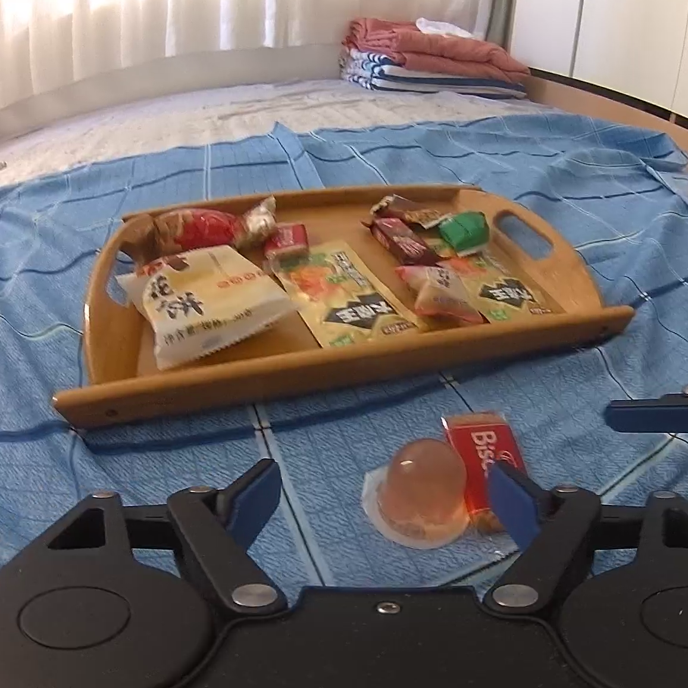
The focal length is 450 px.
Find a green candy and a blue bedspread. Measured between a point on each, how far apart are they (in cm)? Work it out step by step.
Green candy: at (465, 232), depth: about 36.0 cm
Blue bedspread: at (633, 200), depth: about 58.1 cm
Offset across the image: about 34.3 cm
Depth offset = 58.1 - 36.0 = 22.1 cm
Straight-line distance = sqrt(offset across the image^2 + depth offset^2) = sqrt(34.3^2 + 22.1^2) = 40.8 cm
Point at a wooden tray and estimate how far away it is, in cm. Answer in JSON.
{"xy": [282, 361], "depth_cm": 22.1}
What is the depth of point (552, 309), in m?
0.313
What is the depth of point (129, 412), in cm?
20.1
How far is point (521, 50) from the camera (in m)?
1.315
